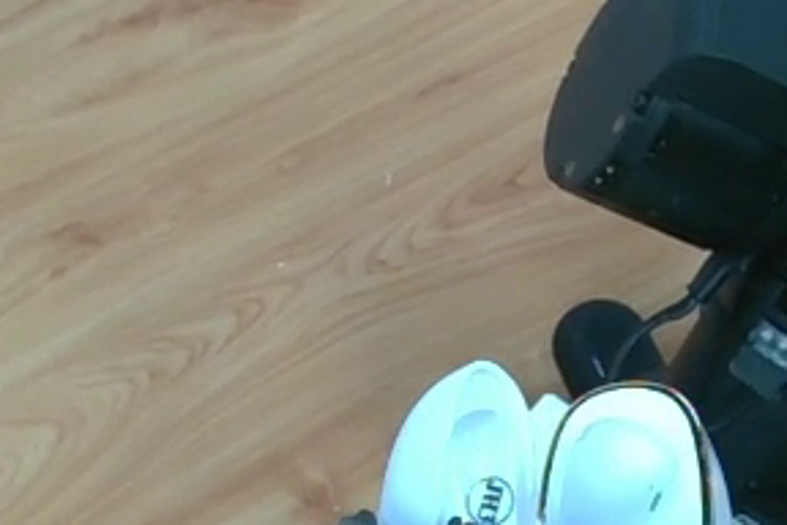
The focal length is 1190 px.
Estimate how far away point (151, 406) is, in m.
0.503
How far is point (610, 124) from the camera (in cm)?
28.2
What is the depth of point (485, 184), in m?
0.537
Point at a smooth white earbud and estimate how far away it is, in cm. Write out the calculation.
Location: (621, 468)
Opposite edges: (561, 454), (652, 519)
Span in pixels = sqrt((652 - 561)**2 + (519 - 454)**2) = 112 px
Physical span ~ 1.4 cm
Depth = focal length * physical span / span in pixels = 1190 * 1.4 / 112 = 14.9 cm
